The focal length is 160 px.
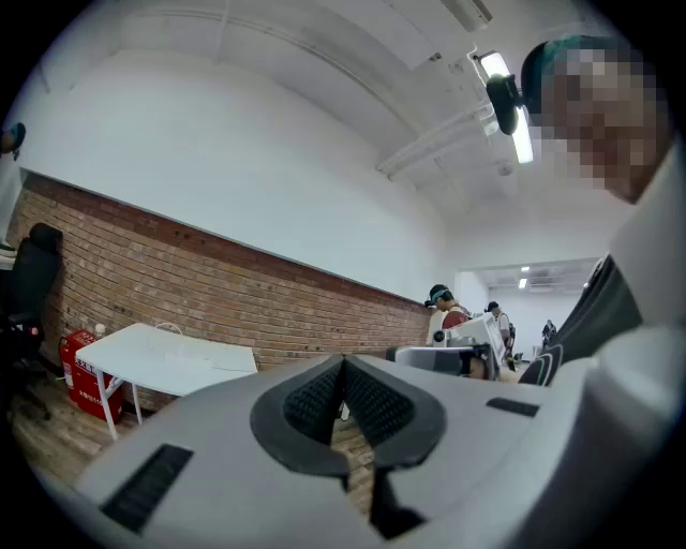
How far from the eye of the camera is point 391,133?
5.051ft

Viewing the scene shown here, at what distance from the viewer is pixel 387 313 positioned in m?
1.847

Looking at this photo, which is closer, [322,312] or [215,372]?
[215,372]

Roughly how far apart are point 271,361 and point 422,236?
235.3cm

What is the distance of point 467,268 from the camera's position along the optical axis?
2.262m

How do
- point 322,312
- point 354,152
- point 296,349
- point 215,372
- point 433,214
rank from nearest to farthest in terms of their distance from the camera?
1. point 215,372
2. point 296,349
3. point 322,312
4. point 354,152
5. point 433,214

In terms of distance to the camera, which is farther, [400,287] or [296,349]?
[400,287]

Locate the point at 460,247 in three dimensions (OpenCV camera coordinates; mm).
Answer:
(2029, -470, 2434)

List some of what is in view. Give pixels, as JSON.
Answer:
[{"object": "table", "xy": [162, 359]}]

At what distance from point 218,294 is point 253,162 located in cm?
96.5

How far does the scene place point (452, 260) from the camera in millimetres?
2472

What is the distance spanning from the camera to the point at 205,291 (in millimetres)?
873

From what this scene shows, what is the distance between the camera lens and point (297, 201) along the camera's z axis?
3.745ft

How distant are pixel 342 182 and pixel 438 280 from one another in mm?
2088

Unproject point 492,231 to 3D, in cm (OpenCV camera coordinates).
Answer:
(247.4, -71.7, 207.7)

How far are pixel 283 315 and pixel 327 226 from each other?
0.783 m

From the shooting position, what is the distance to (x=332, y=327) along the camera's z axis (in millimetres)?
1414

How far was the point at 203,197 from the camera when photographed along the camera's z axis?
76.5 cm
